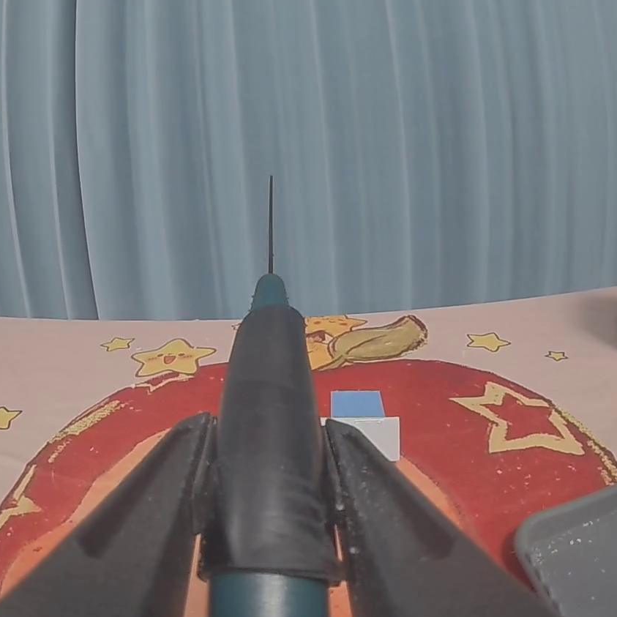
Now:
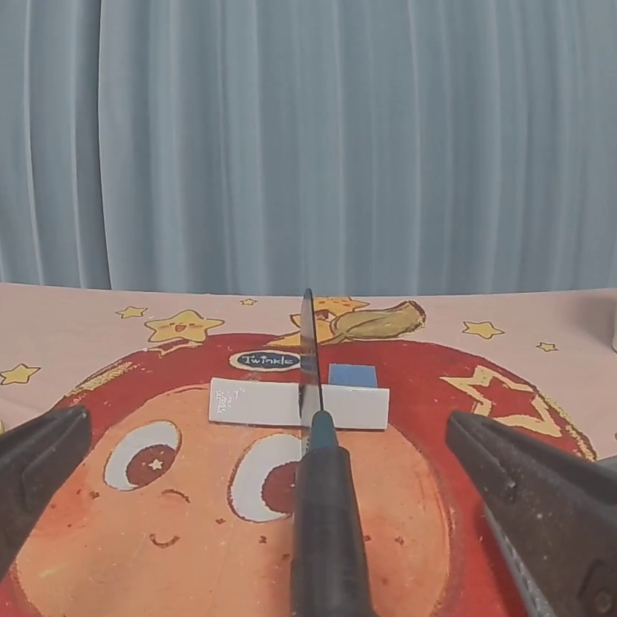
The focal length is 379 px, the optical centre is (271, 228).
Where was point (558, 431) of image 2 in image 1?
[580, 448]
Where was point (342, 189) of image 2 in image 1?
[329, 202]
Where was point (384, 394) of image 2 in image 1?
[393, 422]
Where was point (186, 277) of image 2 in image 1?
[174, 299]
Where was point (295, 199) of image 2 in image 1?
[282, 214]
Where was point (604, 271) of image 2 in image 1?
[596, 268]
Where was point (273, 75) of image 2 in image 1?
[253, 90]
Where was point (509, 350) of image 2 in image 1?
[518, 362]
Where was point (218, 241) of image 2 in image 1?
[205, 262]
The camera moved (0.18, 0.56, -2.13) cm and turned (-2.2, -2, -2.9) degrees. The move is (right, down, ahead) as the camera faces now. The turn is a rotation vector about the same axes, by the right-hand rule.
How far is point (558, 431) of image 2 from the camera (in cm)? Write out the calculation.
Same point in image 1: (580, 448)
Lens distortion: too large to triangulate
Depth ≈ 18.9 cm
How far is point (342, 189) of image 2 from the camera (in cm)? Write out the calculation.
Same point in image 1: (329, 202)
Lens distortion: small
Without the rotation = (329, 202) rotated by (2.2, 2, 2.9) degrees = (344, 190)
Parallax in x = 344 − 342 = 2 px, too small to triangulate
Depth ≈ 90.1 cm
